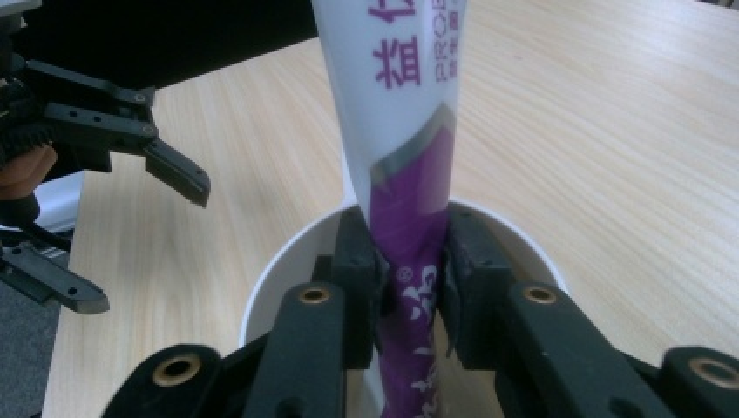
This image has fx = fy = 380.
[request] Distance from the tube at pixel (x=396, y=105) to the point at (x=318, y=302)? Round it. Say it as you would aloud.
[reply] Four centimetres
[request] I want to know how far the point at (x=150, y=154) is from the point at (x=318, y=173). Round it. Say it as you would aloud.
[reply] Eleven centimetres
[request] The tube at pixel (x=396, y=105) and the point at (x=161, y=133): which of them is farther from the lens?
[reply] The point at (x=161, y=133)
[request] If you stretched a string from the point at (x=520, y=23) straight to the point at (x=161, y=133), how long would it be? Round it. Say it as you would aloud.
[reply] Thirty-eight centimetres
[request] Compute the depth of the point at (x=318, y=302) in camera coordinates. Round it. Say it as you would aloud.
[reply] Six centimetres
